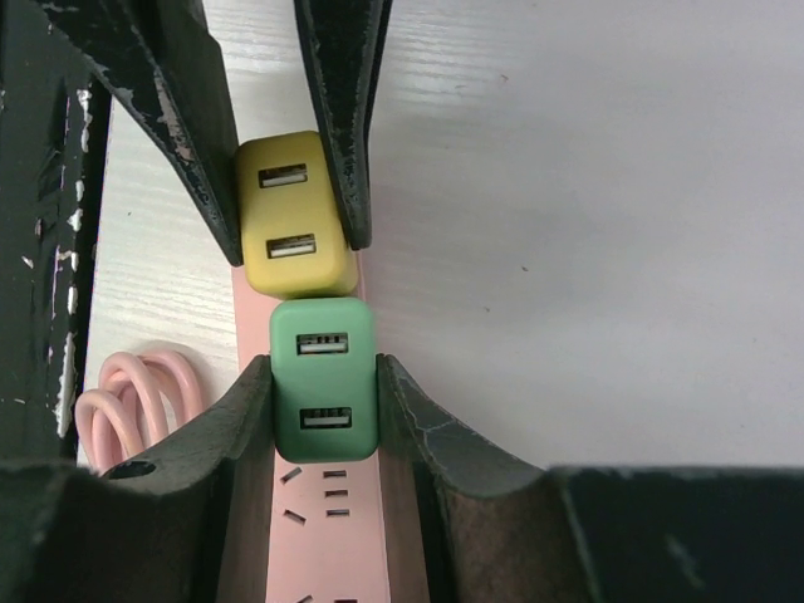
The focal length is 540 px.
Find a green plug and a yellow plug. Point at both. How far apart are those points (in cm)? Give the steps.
Green plug: pixel (325, 381), depth ≈ 13.0 cm
Yellow plug: pixel (290, 226), depth ≈ 13.5 cm
Gap in the image plane ≈ 3.9 cm
Depth gap = 13.5 - 13.0 = 0.5 cm
Straight-line distance = sqrt(gap in the image plane^2 + depth gap^2) = sqrt(3.9^2 + 0.5^2) = 3.9 cm
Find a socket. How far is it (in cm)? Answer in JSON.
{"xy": [325, 534], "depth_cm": 18.4}
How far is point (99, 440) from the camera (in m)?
0.217
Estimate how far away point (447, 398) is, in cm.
21.4
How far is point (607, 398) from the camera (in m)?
0.206
